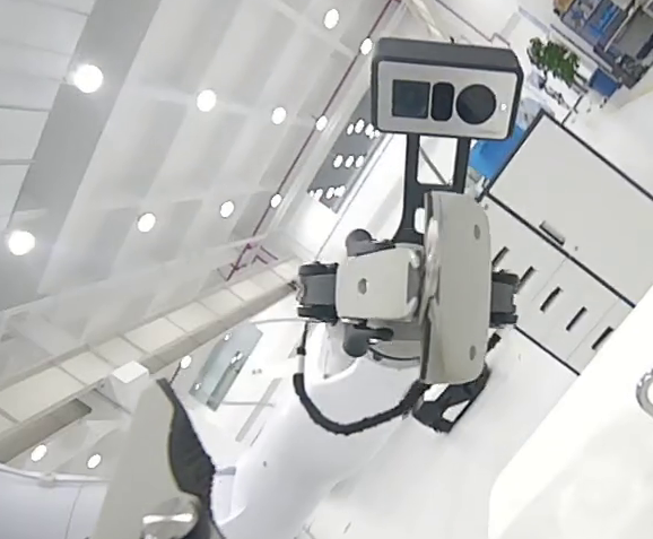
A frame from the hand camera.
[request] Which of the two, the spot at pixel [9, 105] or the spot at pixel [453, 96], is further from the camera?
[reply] The spot at pixel [9, 105]
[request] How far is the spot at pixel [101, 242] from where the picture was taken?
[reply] 526 cm
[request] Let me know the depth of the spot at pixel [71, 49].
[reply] 399 cm
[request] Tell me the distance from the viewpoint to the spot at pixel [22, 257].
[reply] 465 cm
